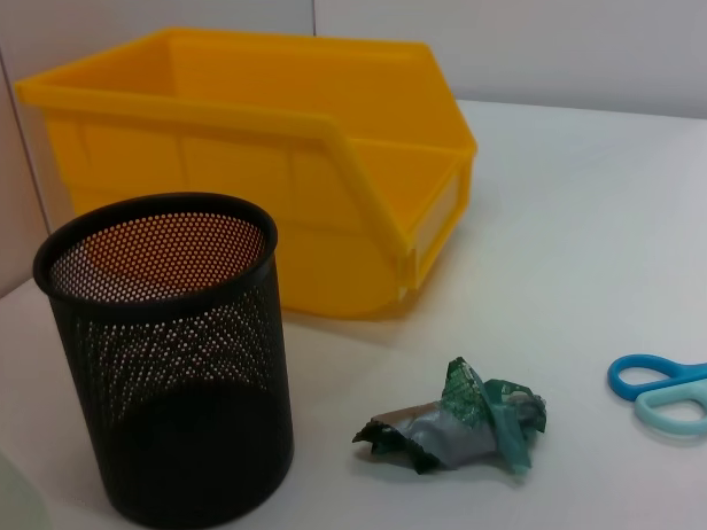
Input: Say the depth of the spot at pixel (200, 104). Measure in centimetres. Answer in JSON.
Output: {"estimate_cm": 33.1}
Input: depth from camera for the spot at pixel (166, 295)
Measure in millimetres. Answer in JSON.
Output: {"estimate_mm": 293}
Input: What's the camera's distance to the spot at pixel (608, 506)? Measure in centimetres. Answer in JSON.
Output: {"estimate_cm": 27.1}
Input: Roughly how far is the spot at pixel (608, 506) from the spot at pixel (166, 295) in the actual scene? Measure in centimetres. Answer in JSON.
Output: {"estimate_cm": 19.4}
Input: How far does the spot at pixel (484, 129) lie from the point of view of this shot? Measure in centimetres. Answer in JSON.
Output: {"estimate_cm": 63.5}
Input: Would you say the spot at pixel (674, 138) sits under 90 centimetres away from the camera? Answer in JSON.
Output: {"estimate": true}
